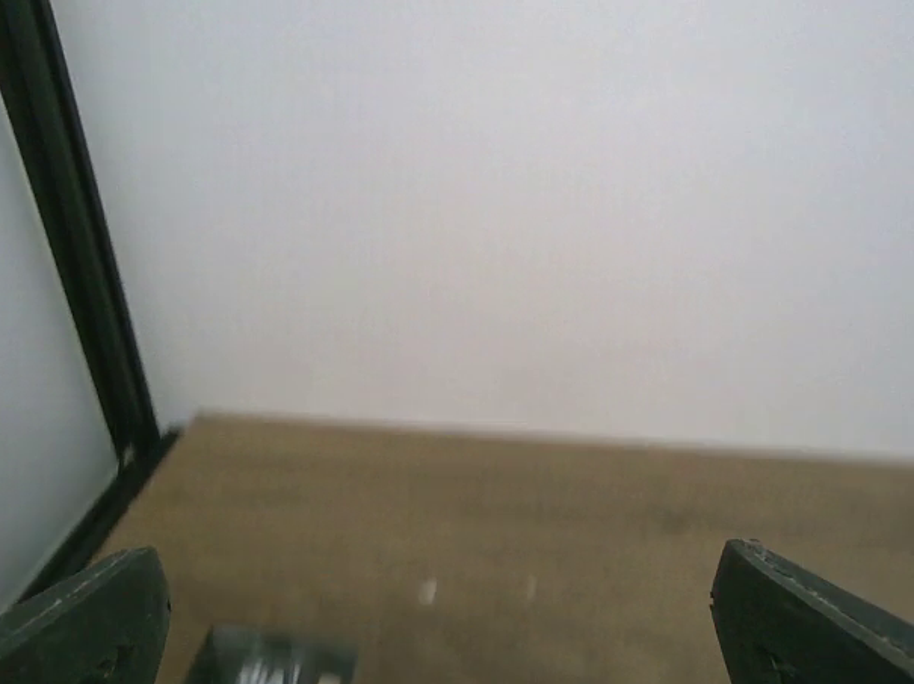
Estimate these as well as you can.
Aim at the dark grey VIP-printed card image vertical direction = down
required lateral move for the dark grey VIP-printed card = left
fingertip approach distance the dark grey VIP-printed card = 5.6 in
